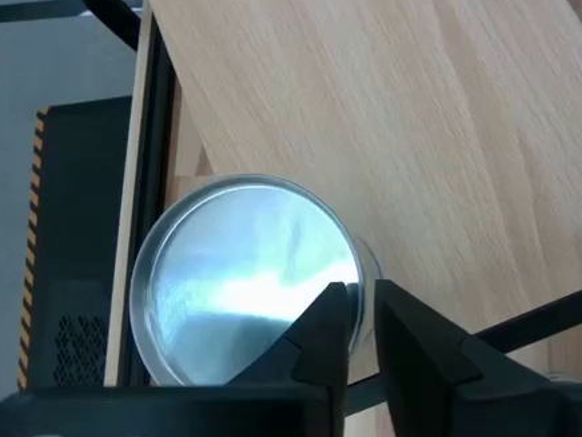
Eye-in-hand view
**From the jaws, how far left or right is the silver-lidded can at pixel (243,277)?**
About 1.3 inches left.

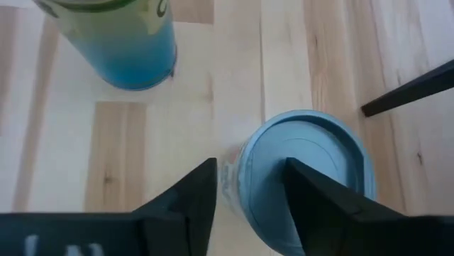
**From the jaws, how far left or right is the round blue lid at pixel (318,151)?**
About 1.3 inches right.

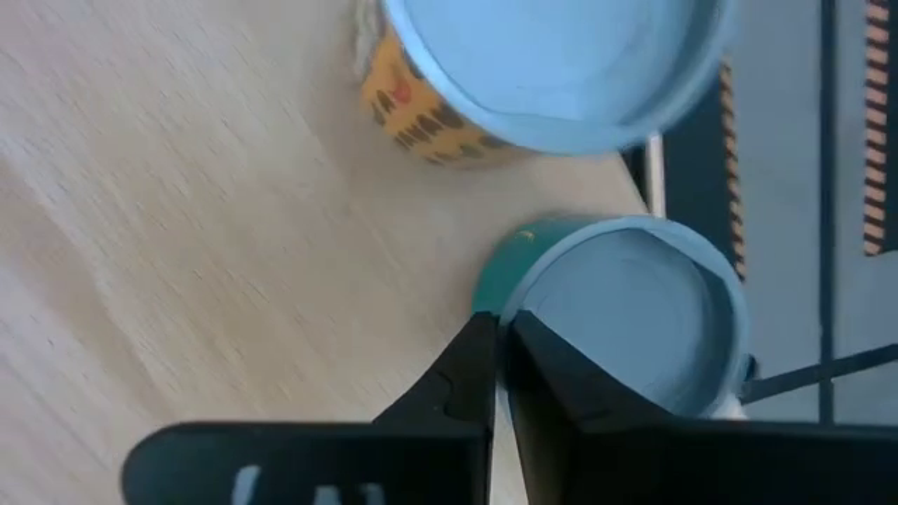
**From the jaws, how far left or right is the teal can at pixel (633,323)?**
About 1.3 inches right.

